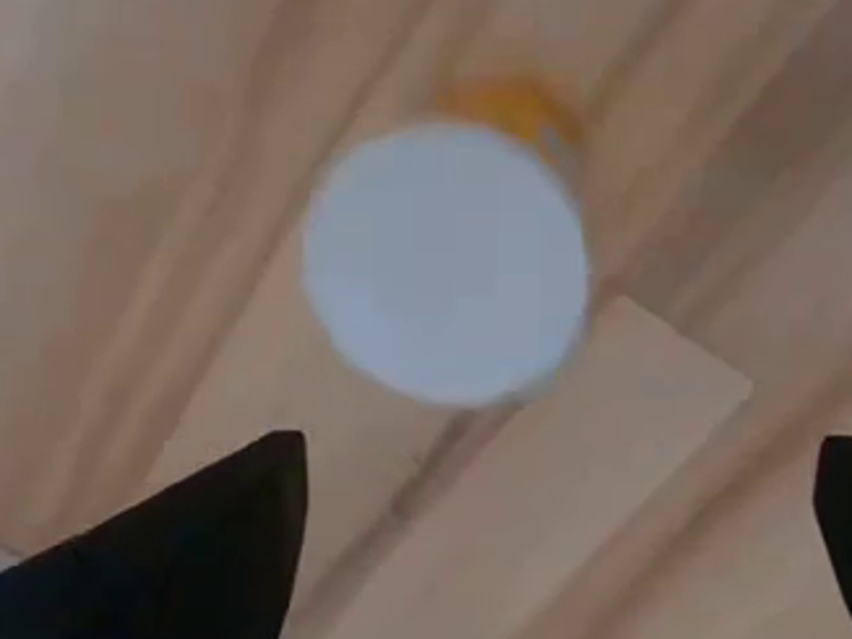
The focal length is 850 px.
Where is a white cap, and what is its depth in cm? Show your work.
Location: (449, 262)
Edge pixels: (306, 264), (587, 264)
Size in pixels = 587 - 306 = 281 px
Physical size ≈ 4.1 cm
Depth = focal length × physical size / size in pixels = 850 × 4.1 / 281 = 12.4 cm
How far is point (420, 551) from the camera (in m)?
0.23
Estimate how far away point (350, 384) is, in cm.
21.3
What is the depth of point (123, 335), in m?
0.21
